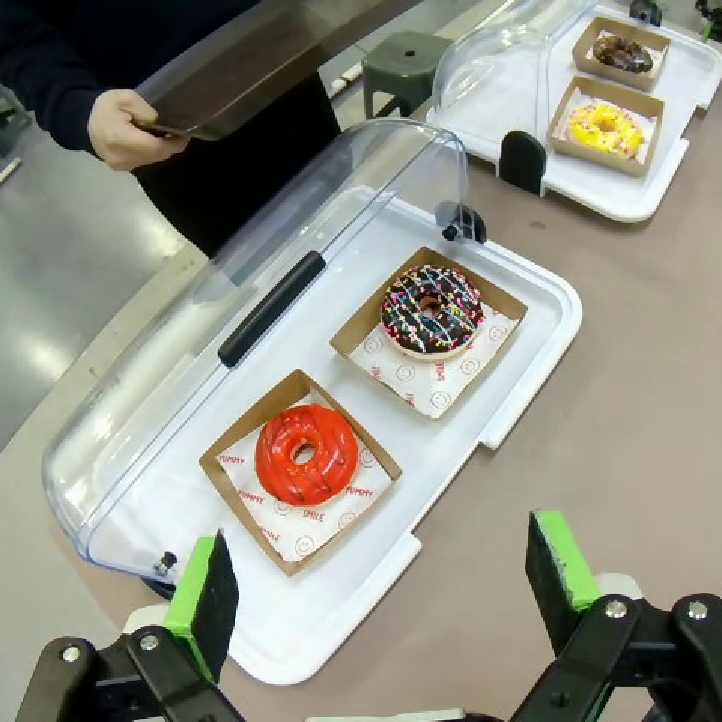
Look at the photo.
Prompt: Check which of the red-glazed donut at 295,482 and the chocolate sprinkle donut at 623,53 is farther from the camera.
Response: The chocolate sprinkle donut.

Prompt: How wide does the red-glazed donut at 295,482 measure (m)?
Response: Approximately 0.089 m.

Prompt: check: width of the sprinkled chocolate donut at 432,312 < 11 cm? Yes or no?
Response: Yes.

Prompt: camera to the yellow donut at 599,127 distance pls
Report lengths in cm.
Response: Approximately 57.5 cm.

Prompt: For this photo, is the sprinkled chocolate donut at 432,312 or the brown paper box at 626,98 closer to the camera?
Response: The sprinkled chocolate donut.

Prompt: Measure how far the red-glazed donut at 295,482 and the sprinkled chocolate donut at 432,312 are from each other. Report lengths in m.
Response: Approximately 0.197 m.

